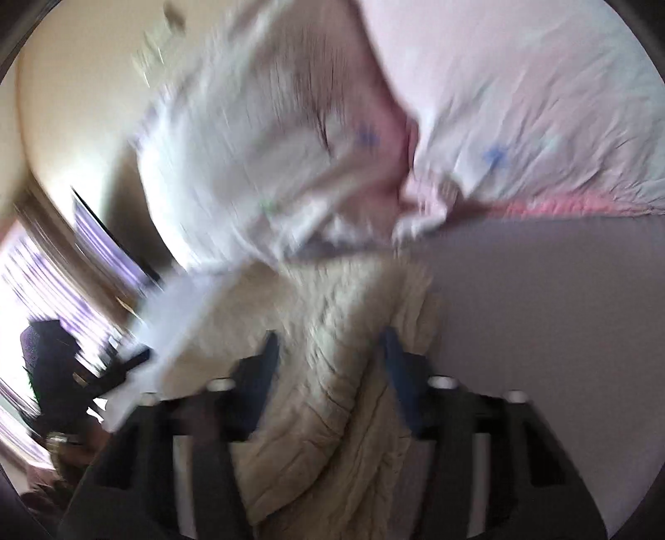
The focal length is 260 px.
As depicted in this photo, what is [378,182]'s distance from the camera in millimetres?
237

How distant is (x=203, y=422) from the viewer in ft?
0.19

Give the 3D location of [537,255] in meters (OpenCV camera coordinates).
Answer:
(0.160, -0.012, 0.153)

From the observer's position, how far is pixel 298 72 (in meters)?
0.18

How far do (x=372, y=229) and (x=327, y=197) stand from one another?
0.176ft

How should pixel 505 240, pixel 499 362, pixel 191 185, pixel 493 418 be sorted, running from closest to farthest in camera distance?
pixel 493 418, pixel 499 362, pixel 505 240, pixel 191 185

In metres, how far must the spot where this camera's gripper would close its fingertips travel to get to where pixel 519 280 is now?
0.14

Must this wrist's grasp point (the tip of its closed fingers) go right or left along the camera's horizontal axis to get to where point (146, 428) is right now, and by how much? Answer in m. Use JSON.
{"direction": "left", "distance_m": 0.057}

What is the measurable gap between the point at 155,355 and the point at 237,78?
1.475ft

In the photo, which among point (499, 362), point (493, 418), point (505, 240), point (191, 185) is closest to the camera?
point (493, 418)

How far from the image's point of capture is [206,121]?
9.06 inches

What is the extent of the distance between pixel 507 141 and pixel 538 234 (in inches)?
3.27

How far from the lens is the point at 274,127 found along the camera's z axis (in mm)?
219

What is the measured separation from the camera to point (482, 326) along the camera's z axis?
148mm

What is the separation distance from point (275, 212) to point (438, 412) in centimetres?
24.9

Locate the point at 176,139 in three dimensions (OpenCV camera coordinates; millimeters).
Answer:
(-206, -173, 261)

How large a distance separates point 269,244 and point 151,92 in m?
0.33

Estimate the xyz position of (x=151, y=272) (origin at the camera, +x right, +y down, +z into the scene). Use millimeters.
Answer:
(-744, 6, 865)

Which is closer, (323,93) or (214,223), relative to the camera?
(323,93)

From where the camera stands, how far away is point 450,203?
20.1 centimetres

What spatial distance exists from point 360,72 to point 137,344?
675 millimetres

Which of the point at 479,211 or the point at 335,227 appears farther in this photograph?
the point at 335,227

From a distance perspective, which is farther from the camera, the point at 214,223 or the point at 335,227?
the point at 214,223

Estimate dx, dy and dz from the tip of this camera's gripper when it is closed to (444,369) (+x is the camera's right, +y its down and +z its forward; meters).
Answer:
(0.070, 0.027, 0.015)

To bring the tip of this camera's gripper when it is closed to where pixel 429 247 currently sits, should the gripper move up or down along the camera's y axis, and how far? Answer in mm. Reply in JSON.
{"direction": "up", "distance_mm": 57}

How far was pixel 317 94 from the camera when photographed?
0.20 metres

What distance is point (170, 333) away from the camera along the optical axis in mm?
385
